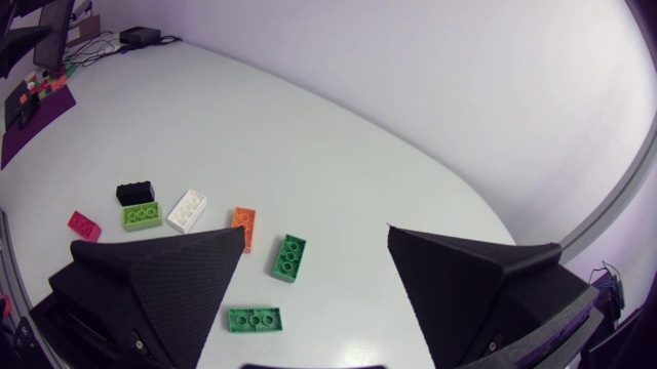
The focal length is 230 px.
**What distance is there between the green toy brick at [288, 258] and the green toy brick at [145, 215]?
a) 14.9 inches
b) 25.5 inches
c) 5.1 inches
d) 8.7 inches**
d

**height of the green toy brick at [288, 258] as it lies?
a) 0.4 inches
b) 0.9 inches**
b

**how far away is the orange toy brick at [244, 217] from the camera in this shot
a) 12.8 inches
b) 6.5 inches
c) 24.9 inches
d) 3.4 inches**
a

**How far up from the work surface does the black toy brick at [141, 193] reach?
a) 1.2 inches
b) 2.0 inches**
a

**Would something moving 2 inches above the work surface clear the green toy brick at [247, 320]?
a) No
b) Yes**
b

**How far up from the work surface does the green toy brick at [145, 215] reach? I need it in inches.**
0.9 inches

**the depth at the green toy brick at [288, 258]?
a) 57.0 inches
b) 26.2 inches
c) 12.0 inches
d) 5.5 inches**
c

